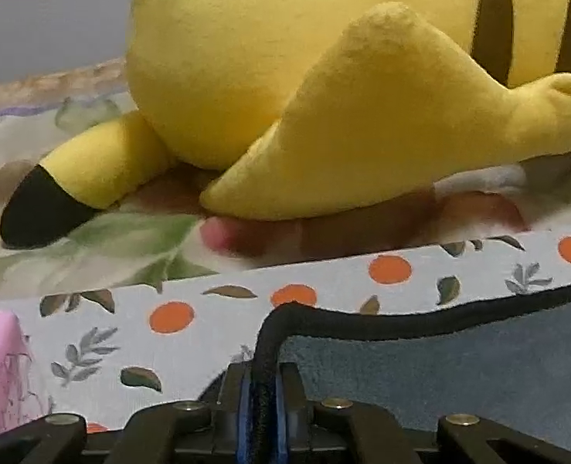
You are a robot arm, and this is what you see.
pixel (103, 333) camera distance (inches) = 9.9
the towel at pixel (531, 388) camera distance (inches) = 7.4
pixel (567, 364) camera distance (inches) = 7.6
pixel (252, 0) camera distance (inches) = 11.1
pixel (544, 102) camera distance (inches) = 11.3
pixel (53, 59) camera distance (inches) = 51.7
